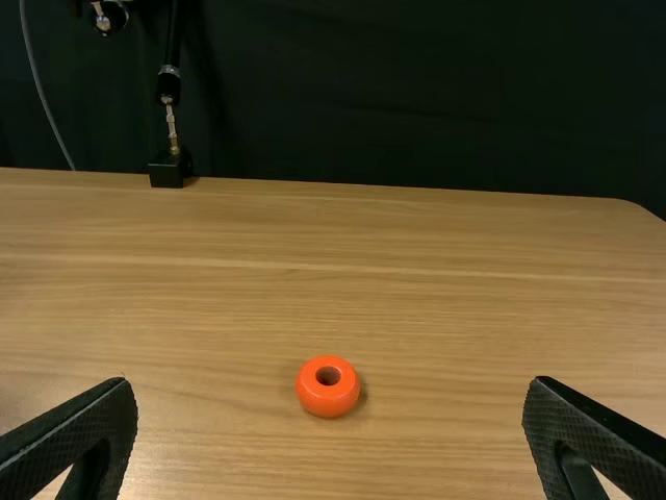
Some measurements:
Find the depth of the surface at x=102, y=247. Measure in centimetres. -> The depth is 43.4 centimetres.
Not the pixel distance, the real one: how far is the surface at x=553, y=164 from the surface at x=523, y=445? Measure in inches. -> They're about 22.2 inches apart.
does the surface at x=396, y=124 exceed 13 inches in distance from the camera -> Yes.
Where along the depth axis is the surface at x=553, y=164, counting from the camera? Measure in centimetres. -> Somewhere near 67.8 centimetres.
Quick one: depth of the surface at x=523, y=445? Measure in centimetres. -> It's 25.8 centimetres away.
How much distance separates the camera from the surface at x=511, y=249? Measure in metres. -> 0.476 metres.
